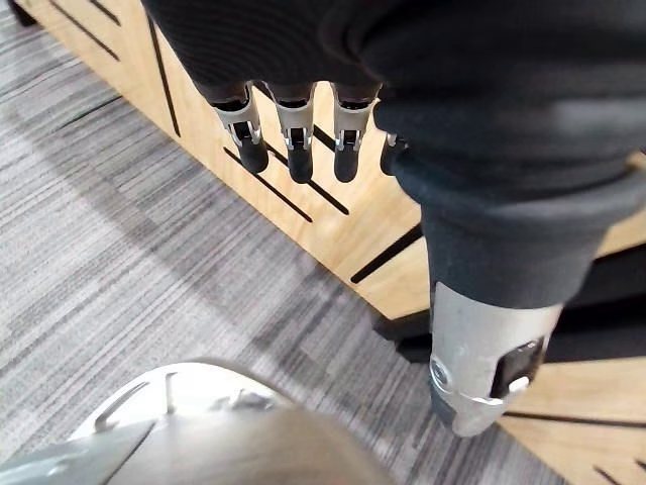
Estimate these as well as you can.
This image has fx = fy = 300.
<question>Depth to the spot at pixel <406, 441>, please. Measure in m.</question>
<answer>0.623</answer>
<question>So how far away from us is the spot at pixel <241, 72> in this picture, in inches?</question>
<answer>3.3</answer>
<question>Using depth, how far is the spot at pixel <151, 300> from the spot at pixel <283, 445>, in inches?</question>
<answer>18.4</answer>
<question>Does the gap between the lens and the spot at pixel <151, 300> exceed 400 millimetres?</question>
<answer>Yes</answer>
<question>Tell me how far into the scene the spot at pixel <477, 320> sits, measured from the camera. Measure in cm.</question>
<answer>7.5</answer>
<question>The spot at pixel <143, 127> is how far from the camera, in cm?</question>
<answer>72.4</answer>
